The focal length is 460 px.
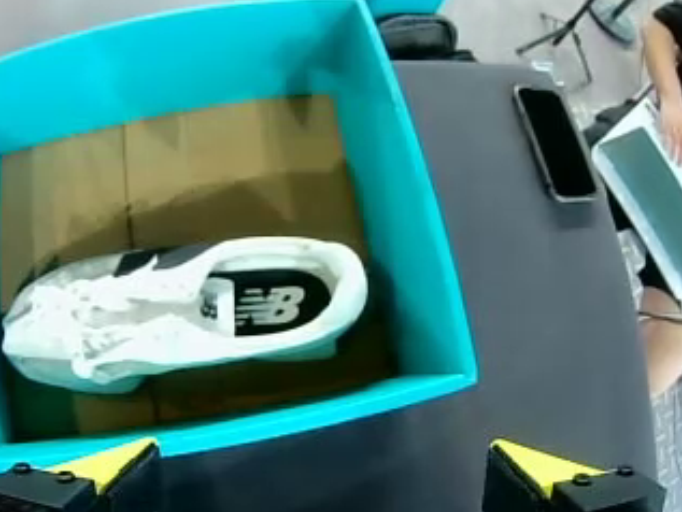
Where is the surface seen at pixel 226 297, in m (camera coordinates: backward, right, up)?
(-0.292, -0.075, -0.027)

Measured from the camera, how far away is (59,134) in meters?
0.374

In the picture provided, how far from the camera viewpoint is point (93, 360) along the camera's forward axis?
0.864ft

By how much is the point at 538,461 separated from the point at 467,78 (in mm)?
495

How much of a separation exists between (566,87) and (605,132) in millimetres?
1003

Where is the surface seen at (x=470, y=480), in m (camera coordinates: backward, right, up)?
(-0.375, 0.123, -0.209)

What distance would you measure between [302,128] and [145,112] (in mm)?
155

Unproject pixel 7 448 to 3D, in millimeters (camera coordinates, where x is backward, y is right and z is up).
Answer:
(-262, -263, -148)

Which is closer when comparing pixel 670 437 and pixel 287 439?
pixel 287 439

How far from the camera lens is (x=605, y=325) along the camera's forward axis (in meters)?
0.444

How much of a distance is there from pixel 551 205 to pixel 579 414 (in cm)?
23.1

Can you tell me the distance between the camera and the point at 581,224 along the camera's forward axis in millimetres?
472

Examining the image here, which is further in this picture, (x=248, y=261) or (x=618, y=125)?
(x=618, y=125)

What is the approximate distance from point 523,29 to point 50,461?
206.9 cm

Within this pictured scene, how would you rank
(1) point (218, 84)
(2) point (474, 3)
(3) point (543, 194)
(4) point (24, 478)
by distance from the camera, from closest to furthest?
1. (4) point (24, 478)
2. (1) point (218, 84)
3. (3) point (543, 194)
4. (2) point (474, 3)

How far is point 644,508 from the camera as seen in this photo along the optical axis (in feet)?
0.196

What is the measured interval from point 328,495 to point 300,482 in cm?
2.7

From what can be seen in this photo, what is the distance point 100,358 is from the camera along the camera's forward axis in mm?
264

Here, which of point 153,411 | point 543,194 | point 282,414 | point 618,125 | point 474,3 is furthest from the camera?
point 474,3

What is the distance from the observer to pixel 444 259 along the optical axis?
0.273m

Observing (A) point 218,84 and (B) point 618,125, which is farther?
(B) point 618,125

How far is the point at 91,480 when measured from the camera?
74 millimetres

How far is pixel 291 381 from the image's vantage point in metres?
0.365
